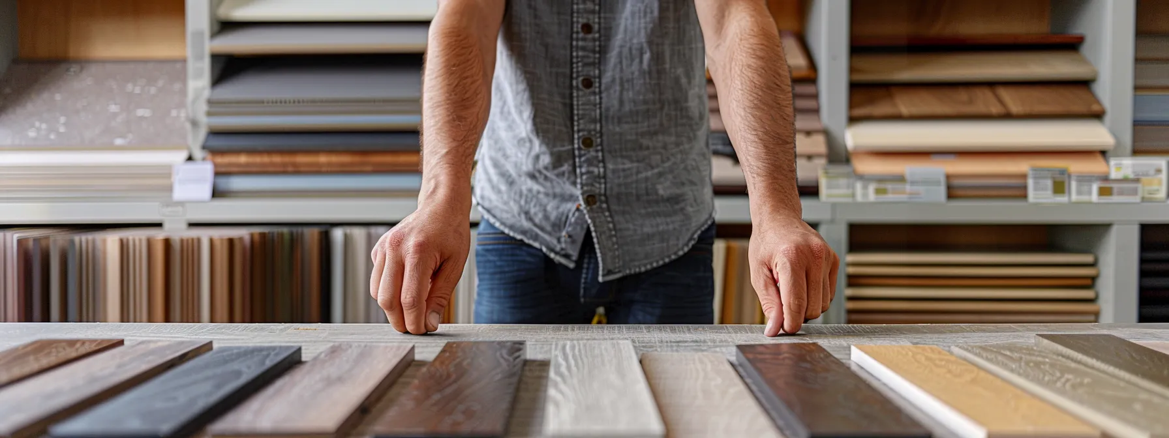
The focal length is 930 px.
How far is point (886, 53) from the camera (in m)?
2.025
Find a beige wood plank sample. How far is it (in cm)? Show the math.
Position in the image: (980, 135)
Opposite edges: (844, 135), (1111, 135)
Size in pixels = 1111 − 844 = 267 px
True size ≈ 53.4 cm
Distance = focal length × true size ÷ size in pixels = 930 × 53.4 ÷ 267 = 186.0 cm
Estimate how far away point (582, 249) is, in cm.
133.3
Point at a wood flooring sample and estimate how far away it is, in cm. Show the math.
Position in the image: (971, 67)
Opposite edges: (851, 67), (1094, 67)
Size in pixels = 1094 − 851 = 243 px
True size ≈ 50.4 cm
Distance = focal length × true size ÷ size in pixels = 930 × 50.4 ÷ 243 = 192.9 cm
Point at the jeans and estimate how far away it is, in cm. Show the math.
Position in the image: (580, 285)
Opposite edges: (479, 280), (713, 292)
Size in pixels = √((713 − 479)² + (292 − 280)²) = 234 px
True size ≈ 33.8 cm
Distance = focal length × true size ÷ size in pixels = 930 × 33.8 ÷ 234 = 134.3 cm
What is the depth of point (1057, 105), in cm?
187.8
